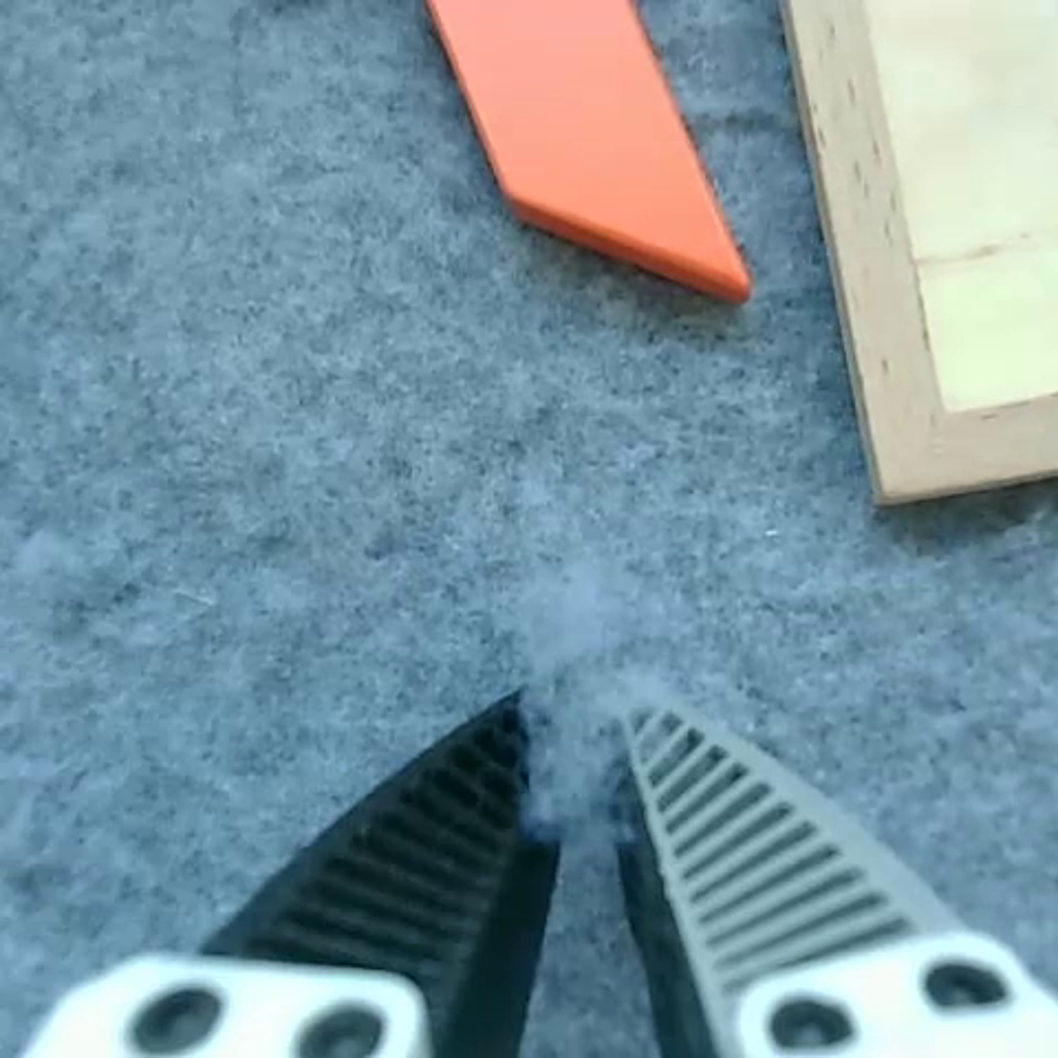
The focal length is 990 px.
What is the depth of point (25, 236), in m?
0.146
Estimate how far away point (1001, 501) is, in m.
0.127
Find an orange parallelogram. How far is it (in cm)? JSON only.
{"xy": [591, 153], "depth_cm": 12.7}
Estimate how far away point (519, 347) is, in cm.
13.7
